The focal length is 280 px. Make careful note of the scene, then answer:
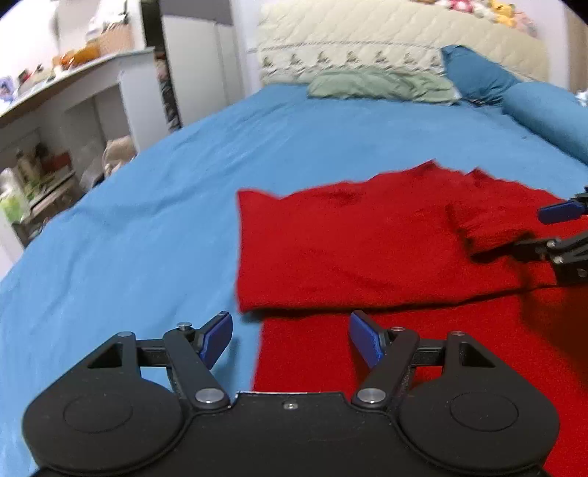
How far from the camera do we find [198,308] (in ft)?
0.626

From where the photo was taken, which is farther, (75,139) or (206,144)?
(75,139)

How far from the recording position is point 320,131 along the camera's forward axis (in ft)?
1.791

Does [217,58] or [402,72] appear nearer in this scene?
[402,72]

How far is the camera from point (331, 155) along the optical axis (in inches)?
16.41

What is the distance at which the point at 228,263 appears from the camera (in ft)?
0.755

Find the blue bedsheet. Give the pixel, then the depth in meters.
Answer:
[147, 228], 0.283 meters

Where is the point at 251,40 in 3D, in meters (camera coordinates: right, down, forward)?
(-0.251, -1.374, 1.332)

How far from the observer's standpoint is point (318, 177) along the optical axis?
35.4cm

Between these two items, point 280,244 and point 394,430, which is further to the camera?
point 280,244

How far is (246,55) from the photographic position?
1.403m

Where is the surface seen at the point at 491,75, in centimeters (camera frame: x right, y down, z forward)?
(101.4, -90.8, 85.8)

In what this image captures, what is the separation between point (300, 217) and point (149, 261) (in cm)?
15.1

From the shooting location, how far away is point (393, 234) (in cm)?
22.6

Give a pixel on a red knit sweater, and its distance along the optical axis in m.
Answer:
(368, 250), 0.214 m

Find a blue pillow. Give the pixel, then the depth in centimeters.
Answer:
[474,75], 90.7 centimeters

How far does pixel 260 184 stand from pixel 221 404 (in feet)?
1.039

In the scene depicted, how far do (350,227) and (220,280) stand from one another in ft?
0.398

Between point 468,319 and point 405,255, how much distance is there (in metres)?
0.072

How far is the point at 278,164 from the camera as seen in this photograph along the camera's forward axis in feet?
1.312

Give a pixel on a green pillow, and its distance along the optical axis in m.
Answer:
(379, 86), 0.921 m

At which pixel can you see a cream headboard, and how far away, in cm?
(368, 40), 110.0 cm
